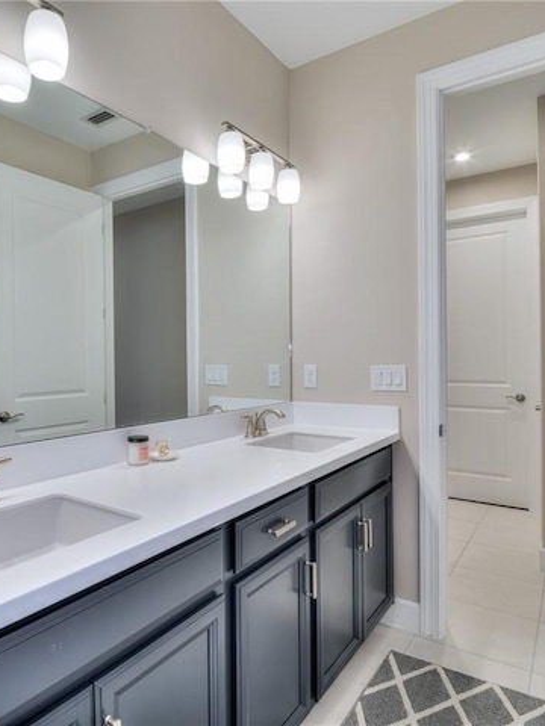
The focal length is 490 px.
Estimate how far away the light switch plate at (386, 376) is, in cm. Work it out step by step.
Edges: (369, 378), (406, 378)
Actual size: about 16.0 cm
Size in the image = 406 - 369 = 37 px
Distance from the camera = focal length * actual size / size in the image = 490 * 16.0 / 37 = 211.9 cm
